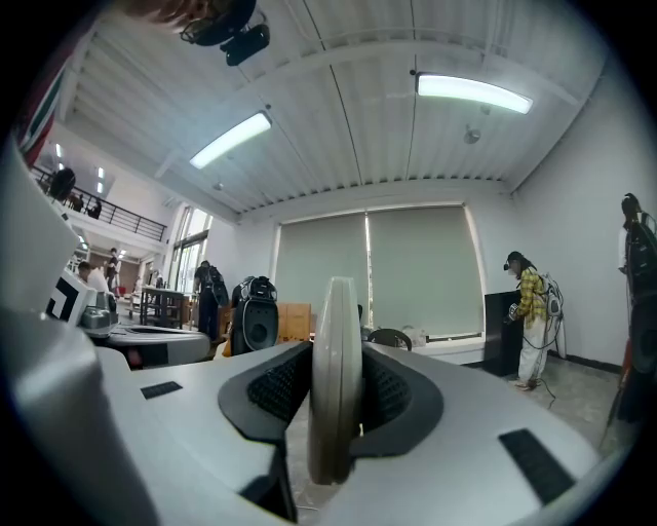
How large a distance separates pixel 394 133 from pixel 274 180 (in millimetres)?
2116

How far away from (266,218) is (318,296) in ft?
7.148

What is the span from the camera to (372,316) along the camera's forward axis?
2.599m

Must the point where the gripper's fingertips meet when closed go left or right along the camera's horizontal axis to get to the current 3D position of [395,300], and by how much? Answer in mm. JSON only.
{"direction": "right", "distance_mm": 1098}

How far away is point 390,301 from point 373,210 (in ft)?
5.709

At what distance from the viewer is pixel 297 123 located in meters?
1.530

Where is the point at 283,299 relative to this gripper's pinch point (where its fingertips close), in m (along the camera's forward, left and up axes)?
(2.987, 0.983, -0.632)

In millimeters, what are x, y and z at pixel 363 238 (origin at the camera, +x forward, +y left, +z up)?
(2879, -601, 515)

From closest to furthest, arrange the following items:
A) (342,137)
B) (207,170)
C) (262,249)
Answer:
1. (342,137)
2. (207,170)
3. (262,249)

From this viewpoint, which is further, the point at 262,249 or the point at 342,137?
the point at 262,249

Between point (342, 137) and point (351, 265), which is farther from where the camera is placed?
point (351, 265)

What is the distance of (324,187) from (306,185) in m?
0.356

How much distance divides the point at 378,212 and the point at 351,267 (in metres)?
1.208

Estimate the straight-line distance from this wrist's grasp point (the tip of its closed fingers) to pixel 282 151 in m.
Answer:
2.648

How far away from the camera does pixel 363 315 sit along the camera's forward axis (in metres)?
2.653

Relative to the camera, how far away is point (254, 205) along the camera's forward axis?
10.881ft

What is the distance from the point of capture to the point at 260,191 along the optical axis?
111.88 inches

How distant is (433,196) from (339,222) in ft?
6.116

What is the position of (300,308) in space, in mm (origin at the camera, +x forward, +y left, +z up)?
(2666, 559, -750)

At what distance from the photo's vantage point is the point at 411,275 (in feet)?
8.267

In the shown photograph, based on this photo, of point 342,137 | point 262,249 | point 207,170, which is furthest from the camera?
point 262,249

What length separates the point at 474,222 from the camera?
7.168 ft

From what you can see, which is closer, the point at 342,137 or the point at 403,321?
the point at 342,137

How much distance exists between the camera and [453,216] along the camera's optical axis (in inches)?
95.93

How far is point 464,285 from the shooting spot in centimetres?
220.4

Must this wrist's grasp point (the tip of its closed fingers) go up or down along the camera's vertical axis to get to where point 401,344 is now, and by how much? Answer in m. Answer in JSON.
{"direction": "down", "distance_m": 1.157}

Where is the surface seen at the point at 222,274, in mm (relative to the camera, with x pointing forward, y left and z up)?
(3606, 2884, -227)
